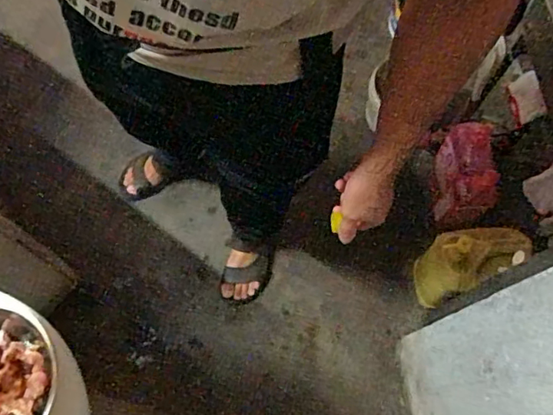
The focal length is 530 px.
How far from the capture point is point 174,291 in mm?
1412

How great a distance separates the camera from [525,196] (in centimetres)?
112.1

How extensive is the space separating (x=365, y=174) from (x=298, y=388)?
83.1 cm

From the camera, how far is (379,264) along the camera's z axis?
54.93 inches

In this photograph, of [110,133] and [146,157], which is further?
[110,133]

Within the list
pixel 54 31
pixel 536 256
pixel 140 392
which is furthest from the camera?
pixel 54 31

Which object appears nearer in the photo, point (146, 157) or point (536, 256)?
point (536, 256)

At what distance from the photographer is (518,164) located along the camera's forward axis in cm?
115.9

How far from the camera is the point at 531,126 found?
3.771 feet

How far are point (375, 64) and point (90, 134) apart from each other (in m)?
0.882

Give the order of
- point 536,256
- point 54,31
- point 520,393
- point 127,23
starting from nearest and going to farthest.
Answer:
point 127,23 → point 520,393 → point 536,256 → point 54,31

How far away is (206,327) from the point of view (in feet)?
4.481

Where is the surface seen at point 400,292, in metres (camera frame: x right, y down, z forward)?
(0.321, 0.219, 1.366)

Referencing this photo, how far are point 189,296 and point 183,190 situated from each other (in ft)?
0.945

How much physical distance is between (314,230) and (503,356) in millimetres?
723

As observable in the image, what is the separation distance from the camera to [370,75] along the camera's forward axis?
140.7 centimetres

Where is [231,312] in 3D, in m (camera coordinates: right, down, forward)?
(-0.116, 0.272, 1.370)

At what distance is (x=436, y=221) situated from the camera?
4.372 feet

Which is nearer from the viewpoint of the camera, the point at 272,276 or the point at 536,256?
the point at 536,256

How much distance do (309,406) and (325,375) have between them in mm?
84

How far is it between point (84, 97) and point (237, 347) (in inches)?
36.42

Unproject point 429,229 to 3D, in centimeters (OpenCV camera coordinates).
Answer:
(39.1, 5.6, 134.9)

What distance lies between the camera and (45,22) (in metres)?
1.761
